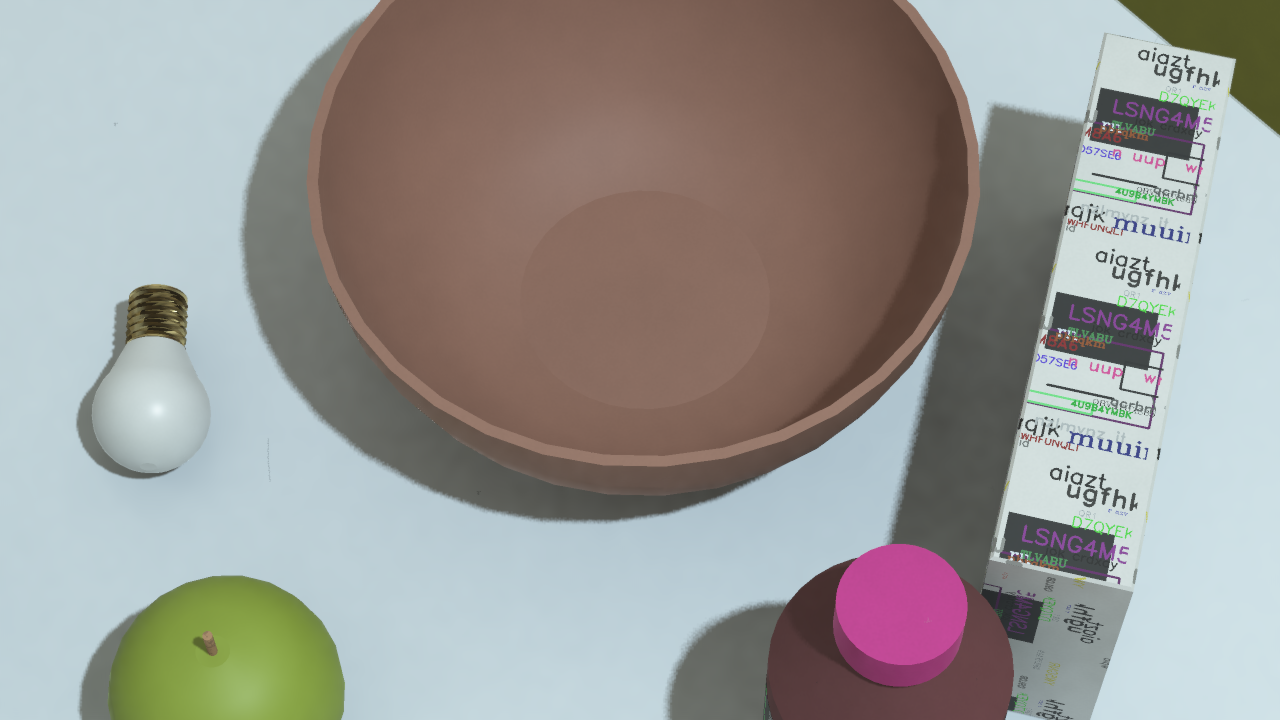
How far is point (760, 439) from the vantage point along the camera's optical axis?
0.762 meters

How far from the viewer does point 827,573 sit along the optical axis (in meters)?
0.732

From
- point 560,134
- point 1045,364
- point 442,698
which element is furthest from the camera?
point 560,134

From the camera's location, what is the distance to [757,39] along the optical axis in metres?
0.867

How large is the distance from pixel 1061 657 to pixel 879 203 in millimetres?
150

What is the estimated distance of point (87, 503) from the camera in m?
0.840

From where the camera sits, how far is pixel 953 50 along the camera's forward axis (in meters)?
0.908

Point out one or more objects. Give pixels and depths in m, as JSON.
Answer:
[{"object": "bowl", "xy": [643, 223], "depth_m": 0.876}, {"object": "bulb", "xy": [152, 388], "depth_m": 0.820}]

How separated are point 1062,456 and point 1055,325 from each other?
36mm

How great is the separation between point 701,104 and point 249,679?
228 millimetres

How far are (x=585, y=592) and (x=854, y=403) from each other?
0.104m

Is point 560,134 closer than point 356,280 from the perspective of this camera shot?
No

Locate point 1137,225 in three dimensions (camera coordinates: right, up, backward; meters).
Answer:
(0.127, 0.034, -0.773)

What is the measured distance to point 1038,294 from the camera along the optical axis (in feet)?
2.850

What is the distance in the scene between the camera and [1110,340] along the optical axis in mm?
757

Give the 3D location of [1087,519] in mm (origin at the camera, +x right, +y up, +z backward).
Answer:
(108, -39, -734)

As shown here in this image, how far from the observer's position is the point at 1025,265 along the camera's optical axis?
34.38 inches

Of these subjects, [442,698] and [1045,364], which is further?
[442,698]
